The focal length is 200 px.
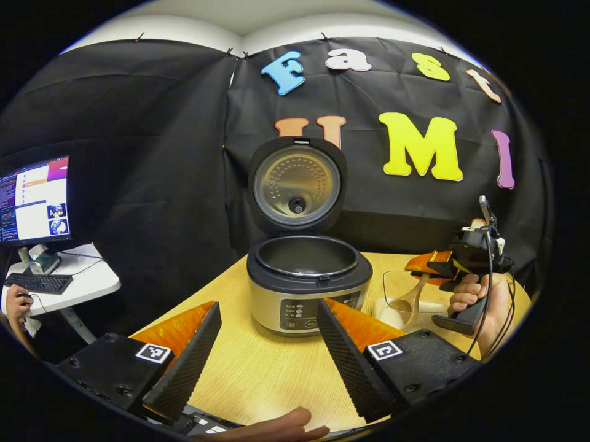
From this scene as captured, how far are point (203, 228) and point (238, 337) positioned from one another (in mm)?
693

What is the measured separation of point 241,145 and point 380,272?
0.843 m

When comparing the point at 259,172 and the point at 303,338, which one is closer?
the point at 303,338

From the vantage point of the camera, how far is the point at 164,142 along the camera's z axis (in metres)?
0.652

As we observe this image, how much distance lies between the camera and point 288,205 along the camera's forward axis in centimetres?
44.9

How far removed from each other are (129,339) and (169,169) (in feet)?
2.820

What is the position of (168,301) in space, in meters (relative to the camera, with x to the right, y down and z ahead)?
(-0.611, 0.460, 0.739)

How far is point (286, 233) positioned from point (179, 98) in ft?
2.952

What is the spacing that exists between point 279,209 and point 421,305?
1.416 feet

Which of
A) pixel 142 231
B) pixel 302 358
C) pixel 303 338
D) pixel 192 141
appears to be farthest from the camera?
pixel 192 141

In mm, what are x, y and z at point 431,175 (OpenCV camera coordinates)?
(518, -192, 581)

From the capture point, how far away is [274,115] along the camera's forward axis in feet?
2.675

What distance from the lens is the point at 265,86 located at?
2.652 ft

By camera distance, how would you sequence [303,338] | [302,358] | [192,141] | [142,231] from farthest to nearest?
[192,141], [142,231], [303,338], [302,358]

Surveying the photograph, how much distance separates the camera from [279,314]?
258 millimetres

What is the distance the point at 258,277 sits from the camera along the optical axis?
10.97 inches

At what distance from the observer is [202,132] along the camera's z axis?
0.776 meters

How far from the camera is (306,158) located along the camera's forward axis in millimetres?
397

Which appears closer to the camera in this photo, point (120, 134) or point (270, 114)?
point (120, 134)

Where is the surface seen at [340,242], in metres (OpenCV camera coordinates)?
(0.099, 0.053, 0.410)

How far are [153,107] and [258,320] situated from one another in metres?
0.997

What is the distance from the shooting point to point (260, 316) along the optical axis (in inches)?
11.08

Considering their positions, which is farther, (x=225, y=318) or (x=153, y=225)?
(x=153, y=225)
